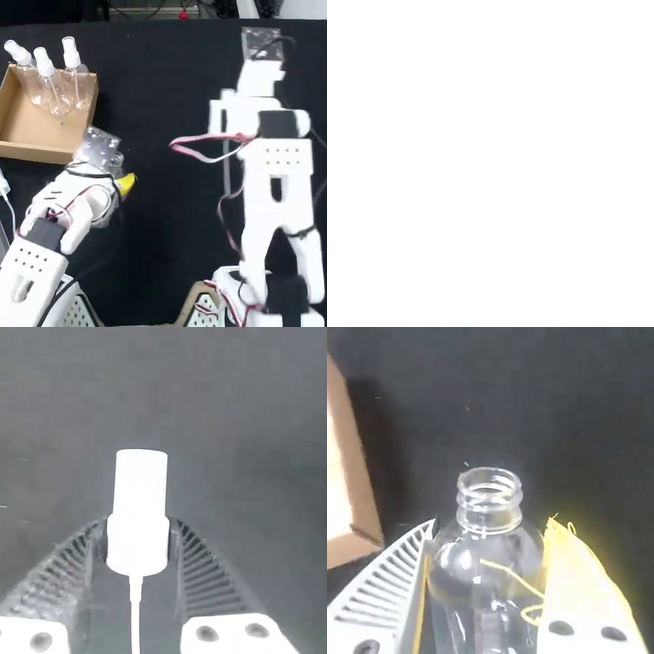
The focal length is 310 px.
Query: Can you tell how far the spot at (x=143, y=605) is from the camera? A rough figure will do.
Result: 25 cm
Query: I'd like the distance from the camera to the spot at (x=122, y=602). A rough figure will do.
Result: 25 cm
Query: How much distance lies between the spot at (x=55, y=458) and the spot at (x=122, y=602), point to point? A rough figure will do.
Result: 13 cm
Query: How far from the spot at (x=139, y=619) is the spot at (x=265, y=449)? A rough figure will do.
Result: 17 cm
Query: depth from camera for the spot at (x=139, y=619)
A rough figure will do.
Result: 25 cm
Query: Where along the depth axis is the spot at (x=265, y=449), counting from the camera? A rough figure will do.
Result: 25 cm
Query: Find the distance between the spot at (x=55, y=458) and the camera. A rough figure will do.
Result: 26 cm
